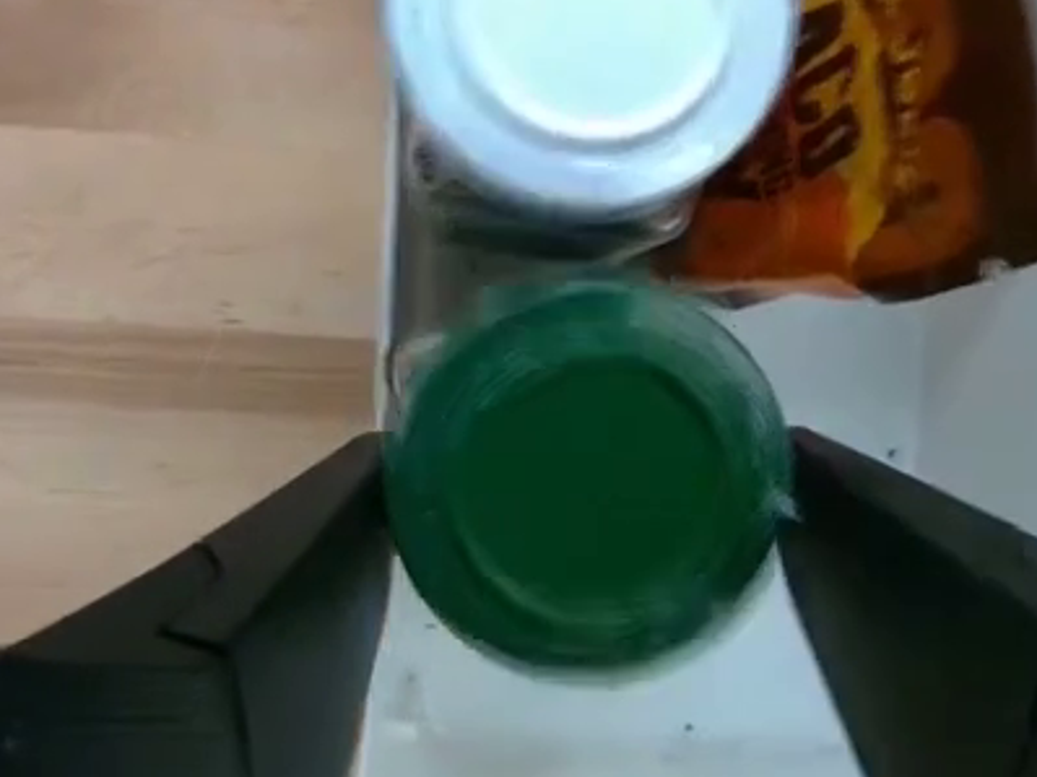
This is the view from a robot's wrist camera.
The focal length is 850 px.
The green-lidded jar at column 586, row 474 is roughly 4 centimeters across.
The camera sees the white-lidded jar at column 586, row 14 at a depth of 9 centimeters.
